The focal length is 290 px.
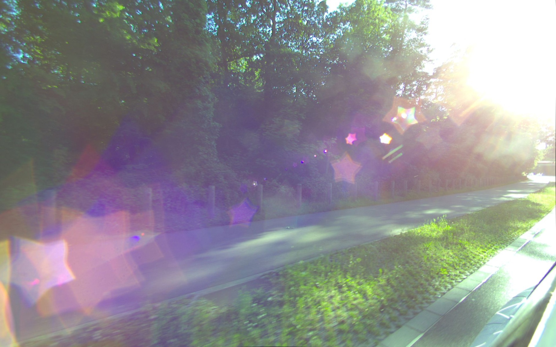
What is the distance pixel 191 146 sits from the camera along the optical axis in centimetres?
976

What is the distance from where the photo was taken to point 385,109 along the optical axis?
49.8 feet

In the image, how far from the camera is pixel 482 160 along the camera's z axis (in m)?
29.9

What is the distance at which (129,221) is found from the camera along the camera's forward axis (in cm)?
659

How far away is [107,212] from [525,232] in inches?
405

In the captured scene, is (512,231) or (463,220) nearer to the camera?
(512,231)

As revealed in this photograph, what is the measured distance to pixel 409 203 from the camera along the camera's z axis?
40.5 ft

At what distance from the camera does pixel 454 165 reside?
82.0ft

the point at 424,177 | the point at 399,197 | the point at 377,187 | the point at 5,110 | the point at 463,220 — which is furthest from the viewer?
the point at 424,177

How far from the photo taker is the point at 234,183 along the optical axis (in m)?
9.61

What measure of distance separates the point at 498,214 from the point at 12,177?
1725 centimetres

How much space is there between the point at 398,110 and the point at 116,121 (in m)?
16.2

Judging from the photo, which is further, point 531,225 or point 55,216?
point 531,225

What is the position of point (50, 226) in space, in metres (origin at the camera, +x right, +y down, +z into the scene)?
(-4.64, 1.12, 5.96)

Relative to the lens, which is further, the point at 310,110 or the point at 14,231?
the point at 310,110

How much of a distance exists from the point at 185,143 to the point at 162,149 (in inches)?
209

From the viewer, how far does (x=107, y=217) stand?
6753 millimetres

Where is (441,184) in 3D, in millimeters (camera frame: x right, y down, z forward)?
(11936, 978, 20477)

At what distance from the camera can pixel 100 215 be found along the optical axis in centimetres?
670

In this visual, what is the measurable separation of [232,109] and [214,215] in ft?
50.5

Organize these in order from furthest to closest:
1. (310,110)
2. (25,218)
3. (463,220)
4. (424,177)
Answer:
(424,177)
(310,110)
(463,220)
(25,218)

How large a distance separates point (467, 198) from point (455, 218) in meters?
8.01

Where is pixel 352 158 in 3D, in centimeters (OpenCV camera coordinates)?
(548, -83, 2023)
